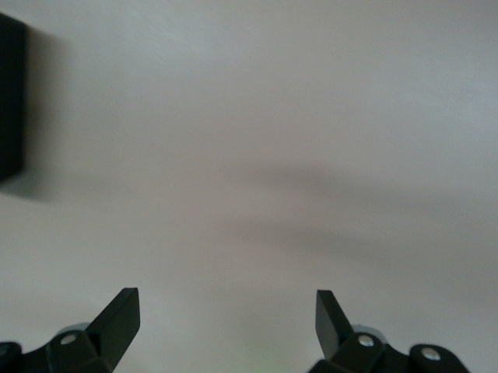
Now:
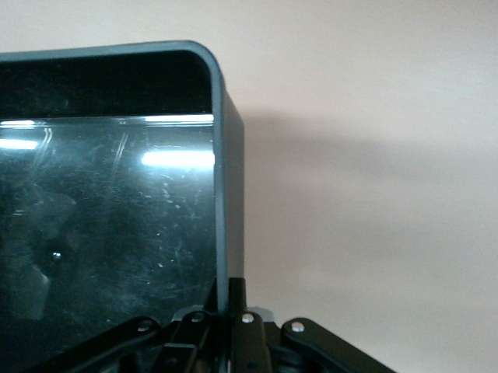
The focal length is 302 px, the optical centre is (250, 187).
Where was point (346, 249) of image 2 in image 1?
[381, 142]
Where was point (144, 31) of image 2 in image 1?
out of view
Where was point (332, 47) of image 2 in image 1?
out of view
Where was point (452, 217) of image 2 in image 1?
[459, 120]
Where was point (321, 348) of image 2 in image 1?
on the gripper
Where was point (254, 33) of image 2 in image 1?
out of view
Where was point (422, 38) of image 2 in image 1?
out of view
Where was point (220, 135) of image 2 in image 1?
out of view
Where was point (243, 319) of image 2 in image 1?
on the gripper
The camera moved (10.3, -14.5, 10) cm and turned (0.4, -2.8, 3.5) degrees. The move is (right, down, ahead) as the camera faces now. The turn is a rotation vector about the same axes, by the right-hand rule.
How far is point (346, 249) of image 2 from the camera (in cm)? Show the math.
In image 1: (381, 142)
Lens distortion: small
Corrected for the turn = (381, 142) rotated by (-0.4, 2.8, -3.5) degrees = (396, 135)
Shift in y = 135 - 249 = -114 px
Pixels from centre = 135 - 187 = -52 px
Depth = (focal length * move down - pixels from centre * move ahead) / shift = (302 * (-14.5) - (-52) * 10) / (-114) = (-4379 - (-520)) / (-114) = -3859 / (-114) = 33.9 cm
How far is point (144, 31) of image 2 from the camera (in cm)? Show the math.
In image 1: out of view, so can't triangulate
Depth by eye ≈ 27.7 cm
